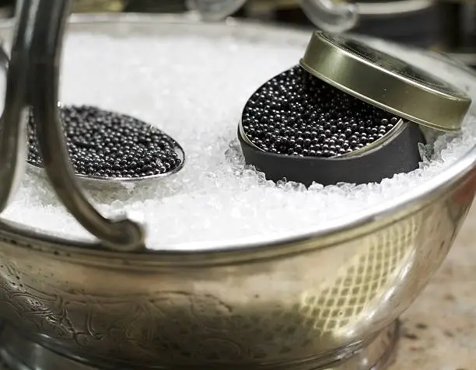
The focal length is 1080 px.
Sanity check: how long is the gold tin lid near (386, 81) really (cm)? Round it. Don't use digits.
eight centimetres
Check the length of the caviar on spoon near (111, 146). I need it in cm. Round it. Don't use digits.
eight centimetres
Not the pixel distance, the real one: how far is the gold tin lid near (386, 81) from the caviar on spoon near (111, 146) (cm)? Round it. Don't use digits.
fourteen centimetres
Estimate depth: the gold tin lid near (386, 81). I need it in cm. Round it. Don't use digits.
fifty centimetres
